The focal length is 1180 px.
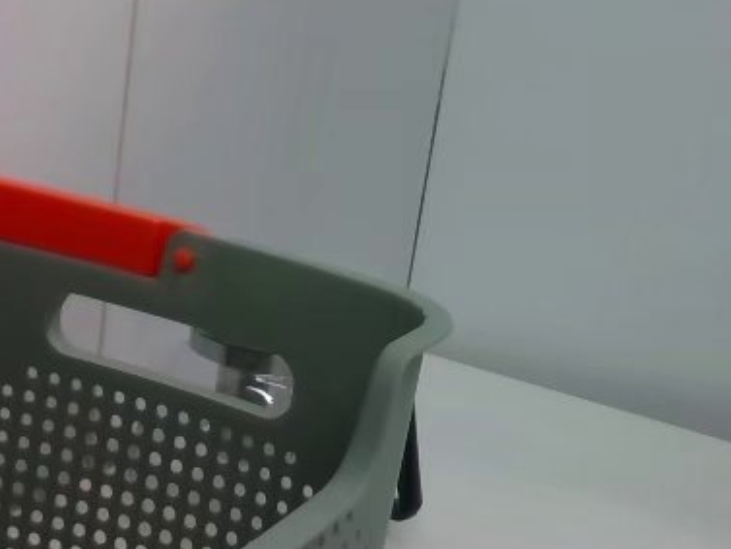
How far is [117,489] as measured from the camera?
0.48m

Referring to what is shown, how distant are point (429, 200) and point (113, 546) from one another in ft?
1.81

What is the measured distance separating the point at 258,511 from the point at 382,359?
13.8 cm

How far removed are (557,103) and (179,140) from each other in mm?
361

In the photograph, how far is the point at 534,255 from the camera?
0.96 m

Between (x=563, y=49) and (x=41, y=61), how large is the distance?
18.60 inches

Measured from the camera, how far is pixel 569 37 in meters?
0.92

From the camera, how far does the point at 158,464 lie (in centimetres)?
47.4

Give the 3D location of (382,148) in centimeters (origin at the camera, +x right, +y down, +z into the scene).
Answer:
(1.4, -9.9, 92.4)

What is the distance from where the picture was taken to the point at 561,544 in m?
0.67

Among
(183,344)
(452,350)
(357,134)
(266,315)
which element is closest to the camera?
(266,315)

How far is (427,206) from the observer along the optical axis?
0.99 metres

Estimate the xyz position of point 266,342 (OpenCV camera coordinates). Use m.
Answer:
(-0.037, 0.025, 0.446)

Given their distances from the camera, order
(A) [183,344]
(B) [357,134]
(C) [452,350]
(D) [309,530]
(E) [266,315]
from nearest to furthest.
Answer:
(D) [309,530], (E) [266,315], (A) [183,344], (B) [357,134], (C) [452,350]

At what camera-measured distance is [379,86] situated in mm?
893

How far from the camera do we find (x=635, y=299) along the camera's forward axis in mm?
936

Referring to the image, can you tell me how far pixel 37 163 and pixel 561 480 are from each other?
1.235ft

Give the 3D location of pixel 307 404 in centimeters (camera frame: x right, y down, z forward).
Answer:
(-2.1, 4.8, 44.1)

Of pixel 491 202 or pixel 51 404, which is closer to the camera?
pixel 51 404

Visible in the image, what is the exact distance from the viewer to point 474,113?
37.90 inches

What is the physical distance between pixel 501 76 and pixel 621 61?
0.321ft

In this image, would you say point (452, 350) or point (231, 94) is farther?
point (452, 350)

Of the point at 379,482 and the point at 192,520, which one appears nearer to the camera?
the point at 379,482
